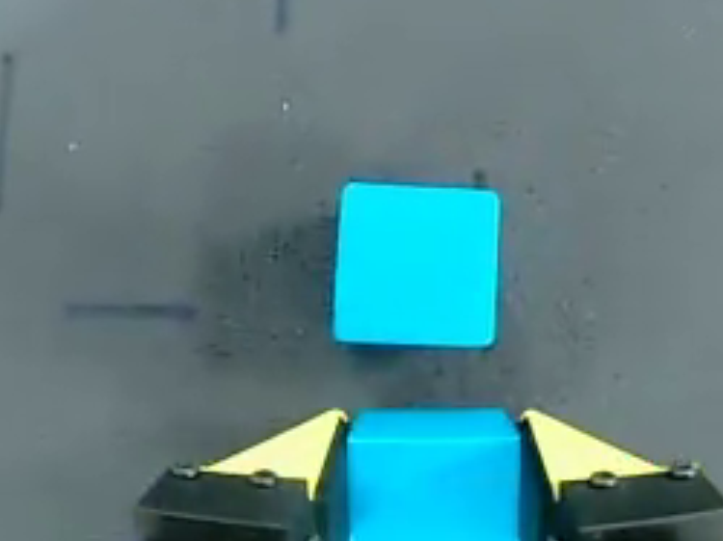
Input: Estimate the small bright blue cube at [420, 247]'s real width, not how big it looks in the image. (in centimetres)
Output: 3.0 centimetres
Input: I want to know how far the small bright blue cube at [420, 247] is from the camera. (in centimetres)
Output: 11.5 centimetres
